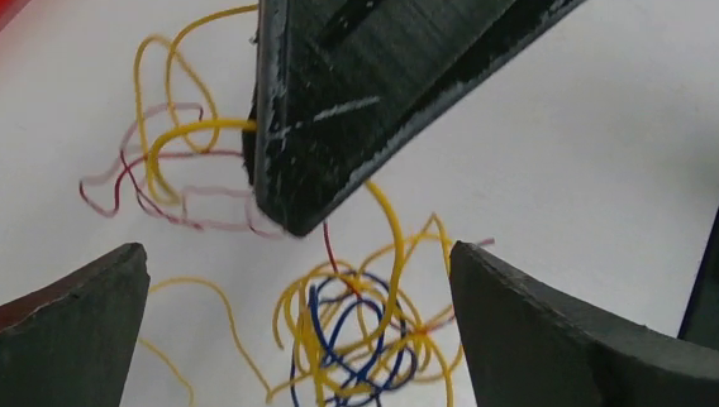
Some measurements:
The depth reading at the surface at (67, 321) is 9.3 cm.
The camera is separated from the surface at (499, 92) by 45.4 cm.
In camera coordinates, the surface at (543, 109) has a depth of 45.7 cm.
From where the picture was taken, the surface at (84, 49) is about 40.3 cm away.
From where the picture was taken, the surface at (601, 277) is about 42.1 cm away.
